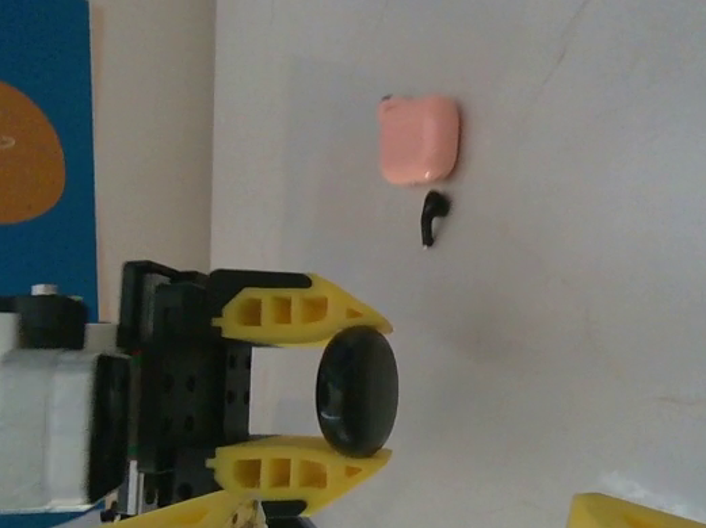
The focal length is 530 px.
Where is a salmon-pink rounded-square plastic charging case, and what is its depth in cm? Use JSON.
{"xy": [418, 138], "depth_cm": 28.2}
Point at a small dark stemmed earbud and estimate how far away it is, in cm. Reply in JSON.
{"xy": [435, 203], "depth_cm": 29.0}
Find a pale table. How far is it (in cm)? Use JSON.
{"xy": [626, 203], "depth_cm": 20.6}
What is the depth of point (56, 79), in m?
0.62
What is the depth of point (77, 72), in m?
0.63
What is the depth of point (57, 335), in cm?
14.8
